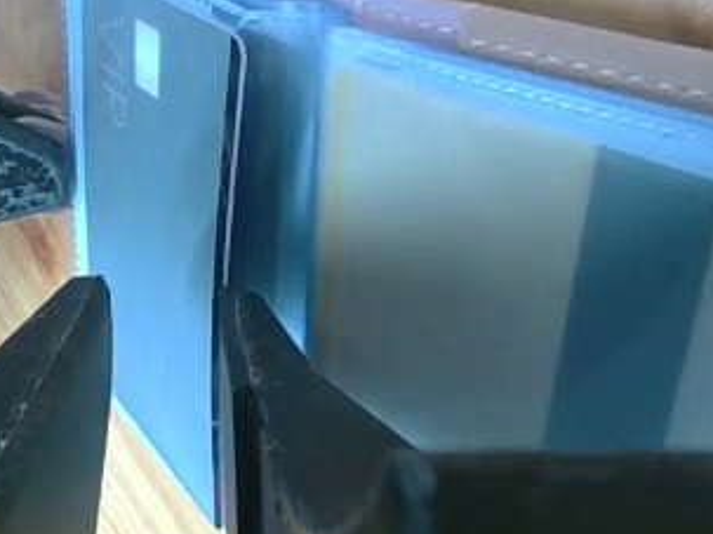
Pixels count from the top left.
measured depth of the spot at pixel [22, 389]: 10 cm
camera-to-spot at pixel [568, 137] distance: 11 cm
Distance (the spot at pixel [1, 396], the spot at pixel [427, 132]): 6 cm
